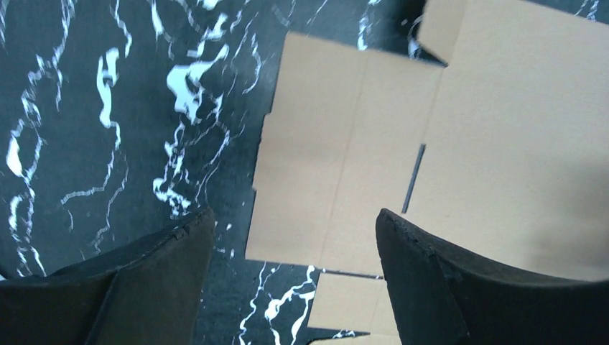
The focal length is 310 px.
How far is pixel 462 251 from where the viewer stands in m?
0.09

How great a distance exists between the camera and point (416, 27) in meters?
0.23

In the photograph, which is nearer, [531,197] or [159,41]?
[159,41]

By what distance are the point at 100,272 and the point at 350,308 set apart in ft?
0.81

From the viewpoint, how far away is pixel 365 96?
0.24m

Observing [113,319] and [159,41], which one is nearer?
[113,319]

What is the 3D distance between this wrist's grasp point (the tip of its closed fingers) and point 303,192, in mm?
98

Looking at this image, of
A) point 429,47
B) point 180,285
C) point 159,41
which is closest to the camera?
point 180,285

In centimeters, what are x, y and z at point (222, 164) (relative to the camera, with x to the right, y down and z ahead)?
(-5.8, -0.9, 23.5)

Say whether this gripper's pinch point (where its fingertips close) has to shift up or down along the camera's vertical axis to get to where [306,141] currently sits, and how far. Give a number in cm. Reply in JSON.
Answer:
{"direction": "up", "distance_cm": 4.4}

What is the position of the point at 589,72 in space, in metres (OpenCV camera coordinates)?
(0.239, -0.085, 0.253)

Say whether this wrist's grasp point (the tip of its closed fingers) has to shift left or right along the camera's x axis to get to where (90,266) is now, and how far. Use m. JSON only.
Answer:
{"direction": "left", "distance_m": 0.051}

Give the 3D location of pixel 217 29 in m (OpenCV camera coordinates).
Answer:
(-0.056, -0.100, 0.213)

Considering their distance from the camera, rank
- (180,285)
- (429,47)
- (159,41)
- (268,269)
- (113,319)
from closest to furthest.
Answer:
(113,319) → (180,285) → (159,41) → (429,47) → (268,269)

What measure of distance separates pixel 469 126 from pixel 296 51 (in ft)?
0.50

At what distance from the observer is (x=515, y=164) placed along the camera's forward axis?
264 mm

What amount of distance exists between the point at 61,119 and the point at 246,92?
13.0cm

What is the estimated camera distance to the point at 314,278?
267 millimetres

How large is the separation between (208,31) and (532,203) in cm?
30.5

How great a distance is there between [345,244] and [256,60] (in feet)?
0.53

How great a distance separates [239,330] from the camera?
27.1 centimetres

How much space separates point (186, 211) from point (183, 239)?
140 millimetres

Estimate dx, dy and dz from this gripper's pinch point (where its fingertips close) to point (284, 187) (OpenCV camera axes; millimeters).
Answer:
(-9, -8, 95)

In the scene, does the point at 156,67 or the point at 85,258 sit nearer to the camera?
the point at 156,67

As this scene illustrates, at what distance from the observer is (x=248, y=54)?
0.719 ft

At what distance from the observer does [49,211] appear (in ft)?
0.75

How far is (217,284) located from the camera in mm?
258
